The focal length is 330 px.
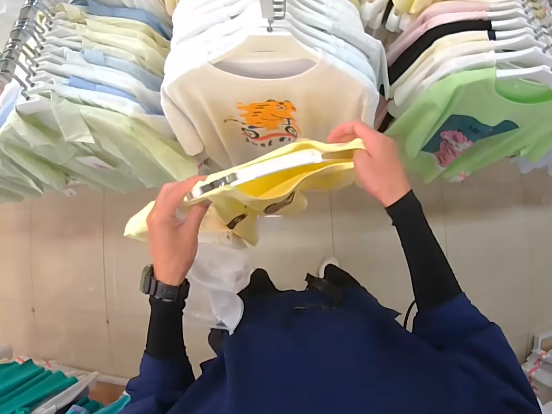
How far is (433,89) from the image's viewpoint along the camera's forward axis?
0.570 meters

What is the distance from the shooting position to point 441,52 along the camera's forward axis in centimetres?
53.3

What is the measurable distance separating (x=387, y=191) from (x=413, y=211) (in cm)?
5.3

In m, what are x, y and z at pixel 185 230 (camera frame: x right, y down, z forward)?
(-0.113, 0.029, 0.391)

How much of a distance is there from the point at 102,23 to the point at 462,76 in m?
0.746

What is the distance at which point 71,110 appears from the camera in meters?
0.503

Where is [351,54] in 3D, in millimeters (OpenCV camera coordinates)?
(134, -270, 518)

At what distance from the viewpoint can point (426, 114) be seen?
61.7 centimetres

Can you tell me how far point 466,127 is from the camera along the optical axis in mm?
712

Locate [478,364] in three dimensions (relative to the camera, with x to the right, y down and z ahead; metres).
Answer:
(0.222, 0.174, 0.273)

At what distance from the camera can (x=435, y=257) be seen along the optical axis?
1.312 ft

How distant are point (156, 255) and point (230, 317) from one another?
9.34 inches

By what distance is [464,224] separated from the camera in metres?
1.537

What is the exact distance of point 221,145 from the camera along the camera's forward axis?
0.818 m

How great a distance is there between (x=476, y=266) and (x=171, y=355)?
1.795 m

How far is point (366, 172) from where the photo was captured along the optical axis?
1.274 feet

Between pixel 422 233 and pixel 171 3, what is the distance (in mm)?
694
